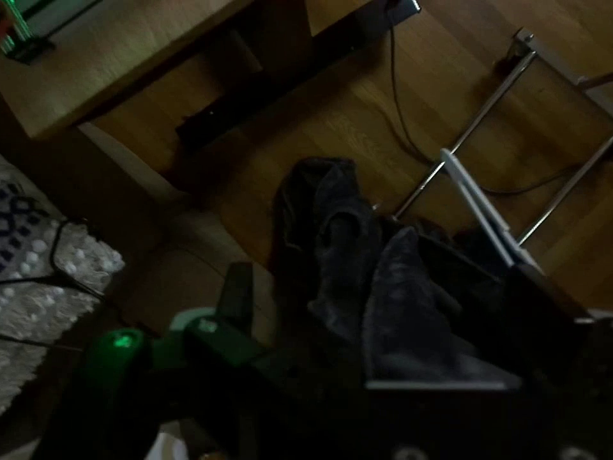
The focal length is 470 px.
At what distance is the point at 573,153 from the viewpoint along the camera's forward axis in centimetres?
118.8

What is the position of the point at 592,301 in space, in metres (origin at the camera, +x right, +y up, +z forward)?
(0.740, -0.187, 1.241)

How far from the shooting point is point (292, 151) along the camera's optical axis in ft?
3.992

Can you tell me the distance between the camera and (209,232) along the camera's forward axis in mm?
1084

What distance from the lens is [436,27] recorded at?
1.157 m

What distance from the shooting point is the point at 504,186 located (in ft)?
3.947

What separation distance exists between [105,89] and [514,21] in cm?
102.6

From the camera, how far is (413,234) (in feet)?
3.016

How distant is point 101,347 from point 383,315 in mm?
467

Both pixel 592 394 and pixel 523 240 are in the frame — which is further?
pixel 523 240

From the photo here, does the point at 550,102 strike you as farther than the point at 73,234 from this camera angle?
Yes

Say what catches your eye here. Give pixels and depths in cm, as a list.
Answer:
- jacket (408,307): 56.8 cm

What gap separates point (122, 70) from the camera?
0.493 metres

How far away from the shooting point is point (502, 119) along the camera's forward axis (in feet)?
3.894

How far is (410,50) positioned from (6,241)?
38.19 inches

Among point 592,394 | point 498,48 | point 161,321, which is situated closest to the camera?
point 592,394

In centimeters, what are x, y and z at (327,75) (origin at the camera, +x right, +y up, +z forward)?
(5.3, 39.1, 118.7)

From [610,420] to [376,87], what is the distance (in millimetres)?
1177
